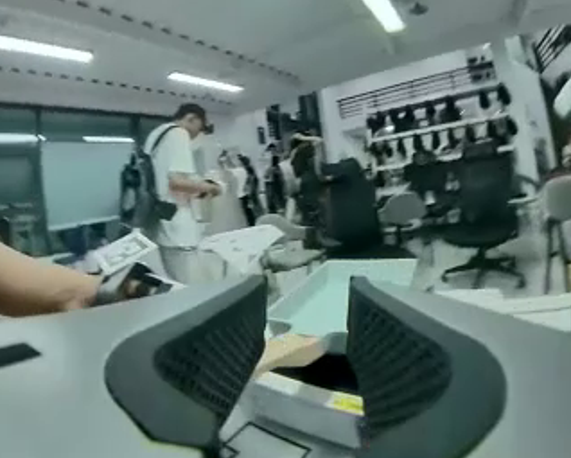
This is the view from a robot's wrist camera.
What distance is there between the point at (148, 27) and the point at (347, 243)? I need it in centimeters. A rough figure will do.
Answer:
292 cm
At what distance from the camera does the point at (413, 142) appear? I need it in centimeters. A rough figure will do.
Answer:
306 cm
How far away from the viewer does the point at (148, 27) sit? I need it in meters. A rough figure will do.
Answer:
2.17 m
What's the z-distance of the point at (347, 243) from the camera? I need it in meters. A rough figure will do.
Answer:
2.12 m
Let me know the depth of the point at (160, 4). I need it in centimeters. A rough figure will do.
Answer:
184 cm
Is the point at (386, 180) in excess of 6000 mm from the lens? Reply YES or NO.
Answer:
NO
